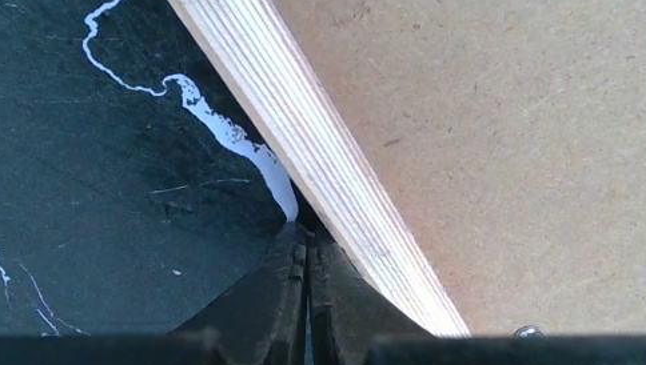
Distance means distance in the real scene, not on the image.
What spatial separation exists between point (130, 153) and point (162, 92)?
0.017 meters

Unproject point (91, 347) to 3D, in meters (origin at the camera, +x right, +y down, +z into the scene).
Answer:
(-0.013, 0.009, 0.033)

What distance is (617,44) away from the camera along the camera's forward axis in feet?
0.453

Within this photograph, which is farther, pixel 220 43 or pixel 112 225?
pixel 112 225

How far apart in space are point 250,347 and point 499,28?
0.308 feet

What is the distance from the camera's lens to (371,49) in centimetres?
12.6

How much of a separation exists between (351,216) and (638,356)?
0.096 metres

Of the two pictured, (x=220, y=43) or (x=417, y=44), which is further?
(x=417, y=44)

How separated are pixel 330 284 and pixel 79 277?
0.246 ft

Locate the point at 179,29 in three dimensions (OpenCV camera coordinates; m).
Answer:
(-0.030, -0.032, 0.119)

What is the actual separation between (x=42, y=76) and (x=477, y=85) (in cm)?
9.6

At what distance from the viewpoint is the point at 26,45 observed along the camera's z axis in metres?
0.114

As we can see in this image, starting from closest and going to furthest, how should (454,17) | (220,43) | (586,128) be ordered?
(220,43) → (454,17) → (586,128)

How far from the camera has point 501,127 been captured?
143mm

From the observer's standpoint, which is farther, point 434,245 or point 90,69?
point 434,245

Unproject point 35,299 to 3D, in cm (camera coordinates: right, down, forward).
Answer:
(-7.1, 2.9, 14.2)

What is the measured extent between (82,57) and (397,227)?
0.078 meters

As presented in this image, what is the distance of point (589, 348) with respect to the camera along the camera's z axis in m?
0.033

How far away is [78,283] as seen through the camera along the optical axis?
0.468 ft

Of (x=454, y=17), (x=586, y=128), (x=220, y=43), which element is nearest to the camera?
(x=220, y=43)

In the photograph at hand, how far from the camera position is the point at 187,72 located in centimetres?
12.4

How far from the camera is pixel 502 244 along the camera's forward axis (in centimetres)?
16.2

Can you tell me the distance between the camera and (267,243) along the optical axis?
0.489ft
